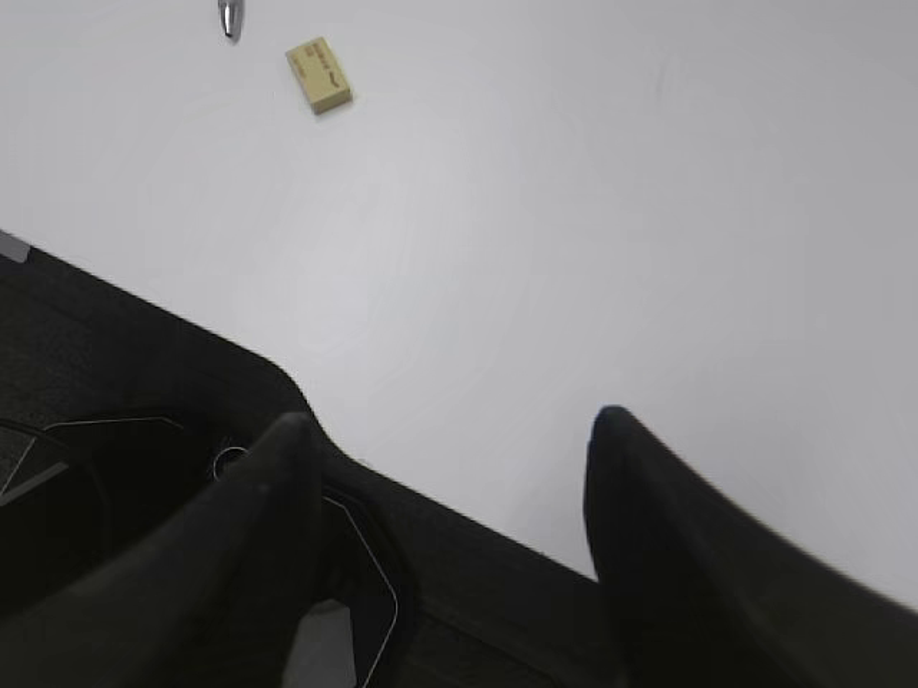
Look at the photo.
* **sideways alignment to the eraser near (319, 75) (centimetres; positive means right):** -6.2
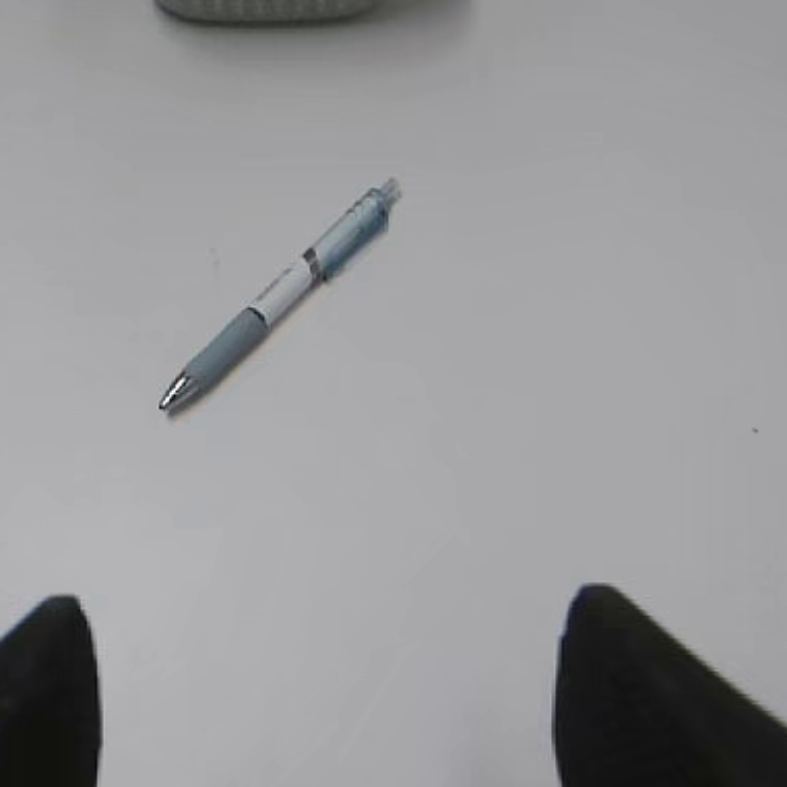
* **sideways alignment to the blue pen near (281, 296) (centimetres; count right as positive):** -1.5
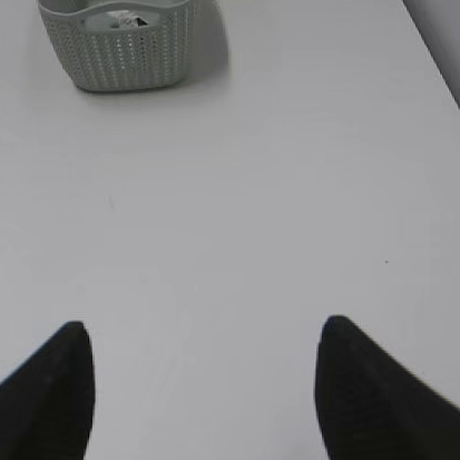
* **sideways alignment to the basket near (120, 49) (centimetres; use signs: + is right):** -7.0
